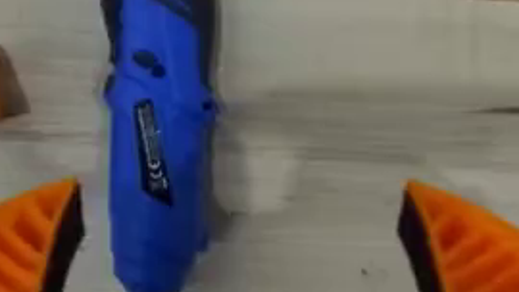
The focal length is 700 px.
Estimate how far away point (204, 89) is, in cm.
34.6
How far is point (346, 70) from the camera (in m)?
0.377
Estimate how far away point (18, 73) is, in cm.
37.5
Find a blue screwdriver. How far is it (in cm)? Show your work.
Pixel: (158, 10)
Endpoints: (110, 113), (216, 113)
Apparent size = 216 - 110 = 106 px
Actual size ≈ 5.2 cm
Depth = focal length · actual size / apparent size = 700 · 5.2 / 106 = 34.3 cm
